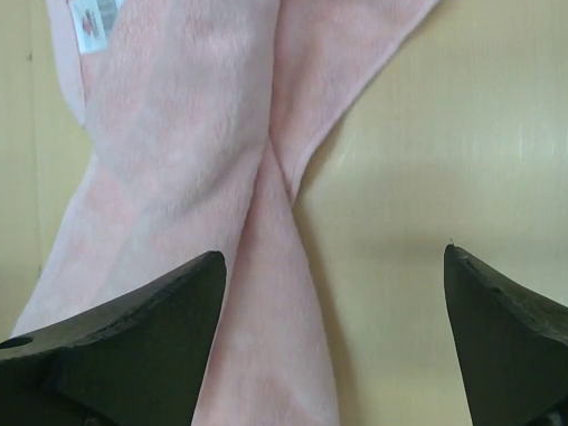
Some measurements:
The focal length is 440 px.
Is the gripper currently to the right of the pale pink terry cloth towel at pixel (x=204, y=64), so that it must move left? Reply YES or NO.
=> YES
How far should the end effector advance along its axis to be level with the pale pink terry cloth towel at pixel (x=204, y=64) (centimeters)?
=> About 10.0 centimeters
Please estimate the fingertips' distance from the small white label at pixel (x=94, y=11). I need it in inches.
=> About 8.9 inches
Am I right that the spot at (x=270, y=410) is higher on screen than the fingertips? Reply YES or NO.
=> NO
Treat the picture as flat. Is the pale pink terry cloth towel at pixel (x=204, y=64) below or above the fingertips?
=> Above
